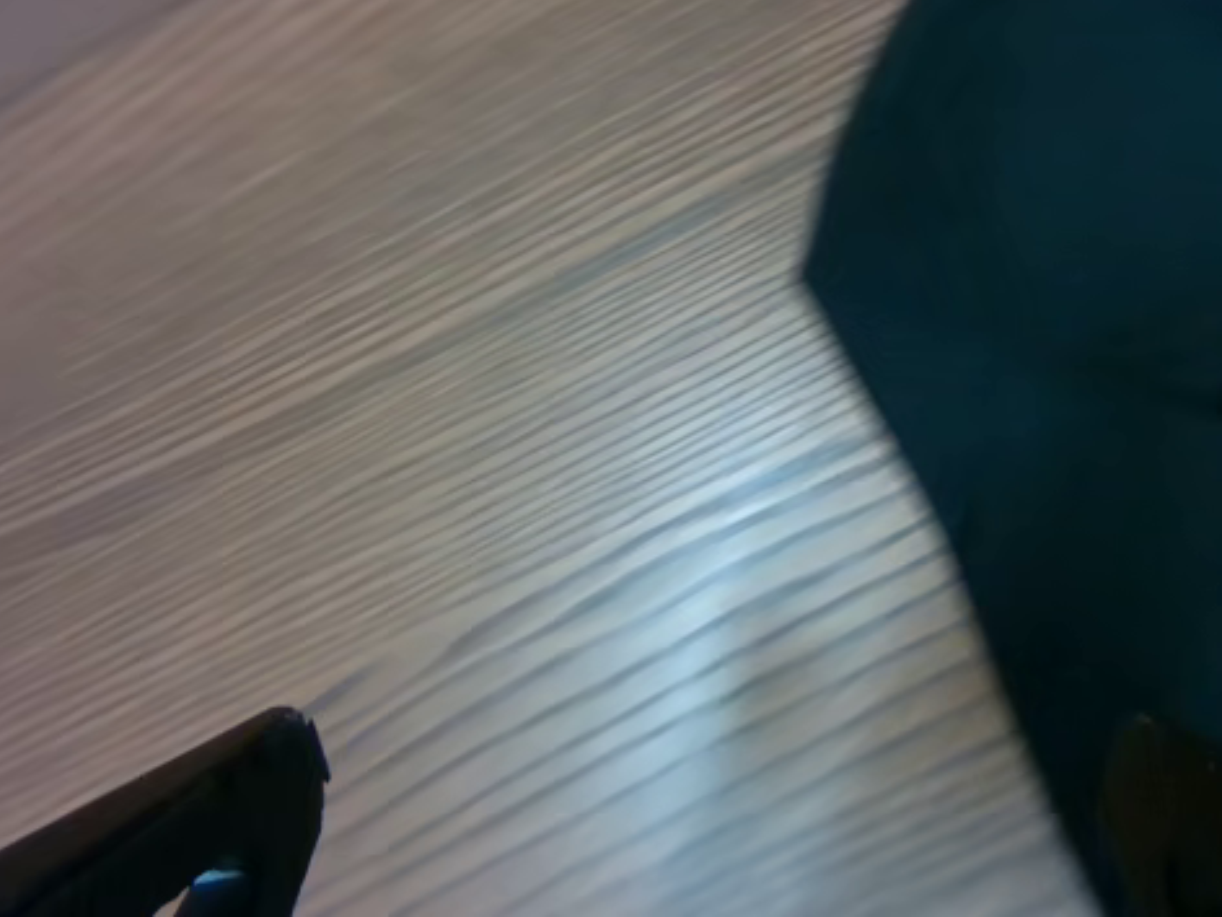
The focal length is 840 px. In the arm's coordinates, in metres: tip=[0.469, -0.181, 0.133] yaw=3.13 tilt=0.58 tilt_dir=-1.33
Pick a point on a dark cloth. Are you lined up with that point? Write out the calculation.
Dark cloth: pixel (1176, 270)
Where the gripper would land: (794, 638)
Offset right in the picture ≈ 0.104 m
Offset up in the picture ≈ 0.099 m
Picture right, in the arm's axes = (cos(yaw), sin(yaw)) = (cos(3.13), sin(3.13)) = (-1.000, 0.012)
Picture up, in the arm's axes = (-sin(yaw), cos(yaw)) = (-0.012, -1.000)
Move = offset right · picture right + offset up · picture up = 0.104 · (-1.000, 0.012) + 0.099 · (-0.012, -1.000) = (-0.105, -0.098) m
Target = tip + move = (0.469, -0.181) + (-0.105, -0.098) = (0.364, -0.279) m
Distance to move = √((-0.105)² + (-0.098)²) = 0.144 m
Lined up (within 0.02 m)? 0.144 ≥ 0.02, so no
